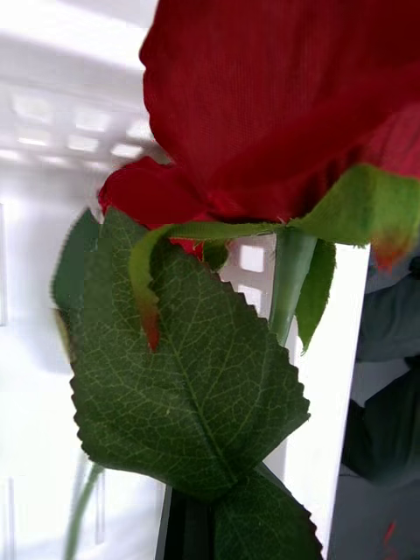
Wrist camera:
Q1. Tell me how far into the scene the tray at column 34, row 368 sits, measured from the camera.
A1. 22.3 cm

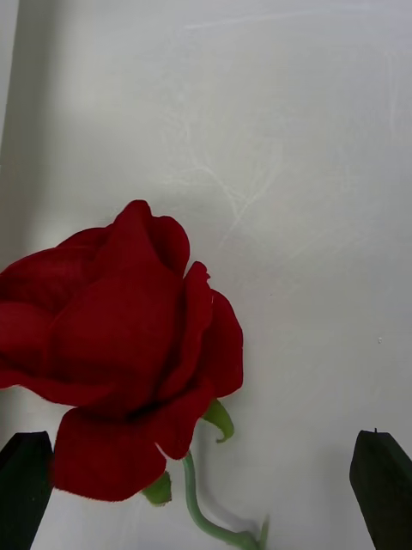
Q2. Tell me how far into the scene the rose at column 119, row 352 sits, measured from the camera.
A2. 9.1 cm

